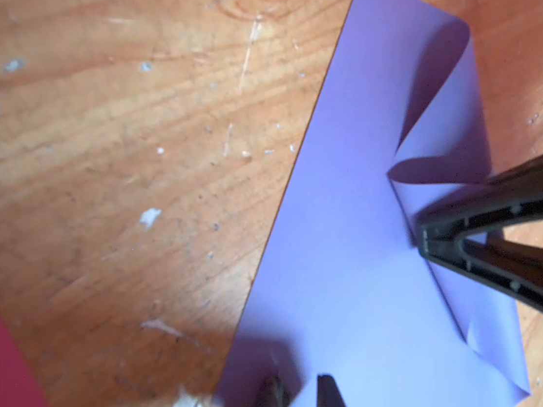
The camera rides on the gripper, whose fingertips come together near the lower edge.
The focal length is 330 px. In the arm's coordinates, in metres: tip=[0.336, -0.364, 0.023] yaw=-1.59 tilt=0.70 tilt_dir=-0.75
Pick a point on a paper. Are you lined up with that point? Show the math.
Paper: at (354, 311)
Going straight down, the gripper lands at: (285, 387)
Offset right in the picture: about 0.026 m
Offset up in the picture: about 0.018 m
Picture right, in the arm's axes = (cos(yaw), sin(yaw)) = (cos(-1.59), sin(-1.59)) = (-0.019, -1.000)
Picture up, in the arm's axes = (-sin(yaw), cos(yaw)) = (1.000, -0.019)
Move = offset right * picture right + offset up * picture up = 0.026 * (-0.019, -1.000) + 0.018 * (1.000, -0.019) = (0.018, -0.026) m
Target = tip + move = (0.336, -0.364) + (0.018, -0.026) = (0.354, -0.390) m
Distance to move = sqrt(0.018^2 + (-0.026)^2) = 0.032 m
Lined up (within 0.02 m)? 0.032 >= 0.02, so no
